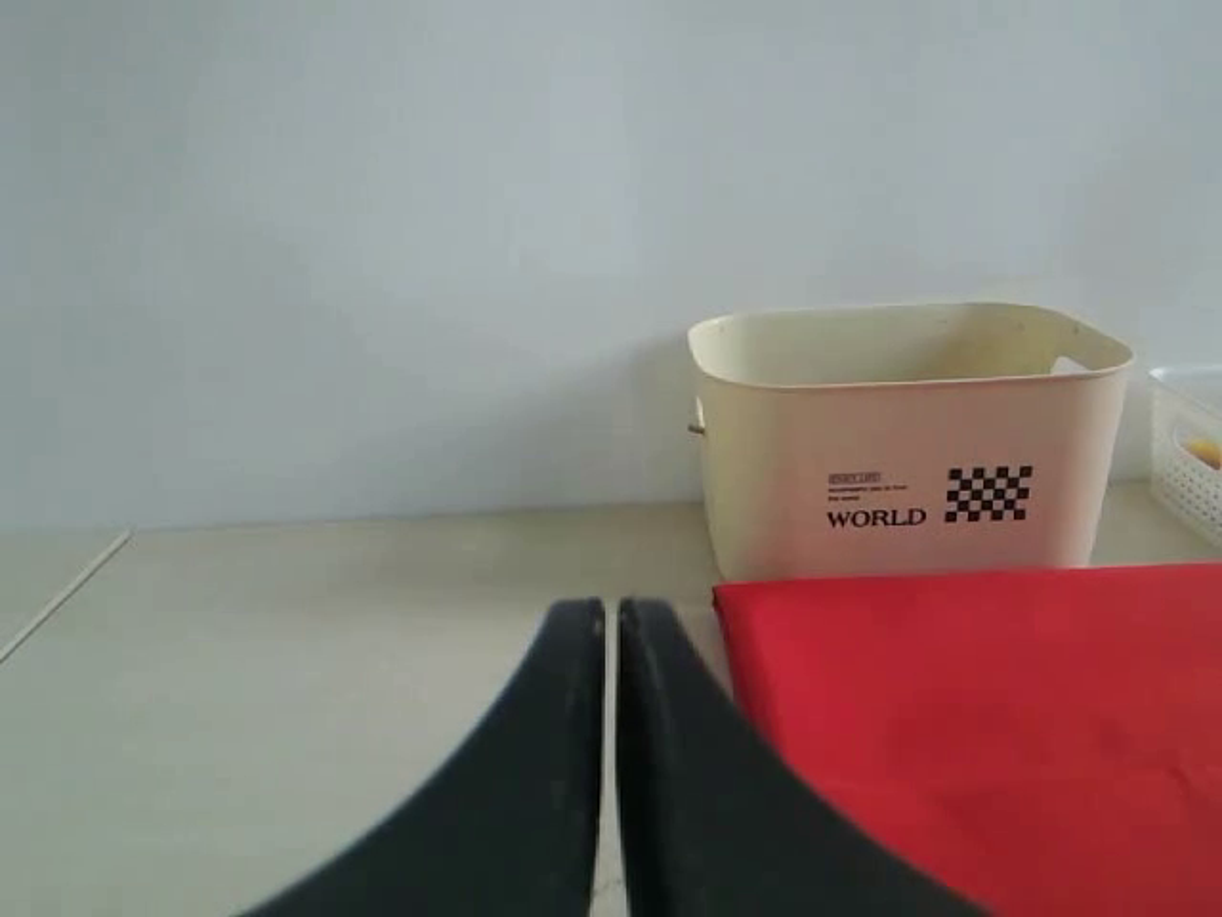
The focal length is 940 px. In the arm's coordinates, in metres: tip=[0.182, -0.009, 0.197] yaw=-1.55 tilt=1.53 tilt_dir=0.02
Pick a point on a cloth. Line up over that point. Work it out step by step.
Cloth: pixel (993, 707)
Where the gripper would land: below the image
Error right in the image ≈ 0.165 m
Error up in the image ≈ 0.259 m
Image right, in the arm's axes = (cos(yaw), sin(yaw)) = (cos(-1.55), sin(-1.55)) = (0.021, -1.000)
Image up, in the arm's axes = (-sin(yaw), cos(yaw)) = (1.000, 0.021)
Move = error right × image right + error up × image up = 0.165 × (0.021, -1.000) + 0.259 × (1.000, 0.021) = (0.262, -0.160) m
New position = tip + move = (0.182, -0.009) + (0.262, -0.160) = (0.444, -0.169) m
Length of the move = √(0.262² + (-0.160)²) = 0.307 m
Already lined up (within 0.02 m)? 0.307 ≥ 0.02, so no
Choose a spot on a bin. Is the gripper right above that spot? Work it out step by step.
Bin: pixel (907, 440)
Where the gripper would land: below the image
Error right in the image ≈ 0.158 m
Error up in the image ≈ 0.385 m
Image right, in the arm's axes = (cos(yaw), sin(yaw)) = (cos(-1.55), sin(-1.55)) = (0.021, -1.000)
Image up, in the arm's axes = (-sin(yaw), cos(yaw)) = (1.000, 0.021)
Move = error right × image right + error up × image up = 0.158 × (0.021, -1.000) + 0.385 × (1.000, 0.021) = (0.388, -0.150) m
New position = tip + move = (0.182, -0.009) + (0.388, -0.150) = (0.570, -0.159) m
Length of the move = √(0.388² + (-0.150)²) = 0.416 m
Lined up (within 0.02 m)? 0.416 ≥ 0.02, so no
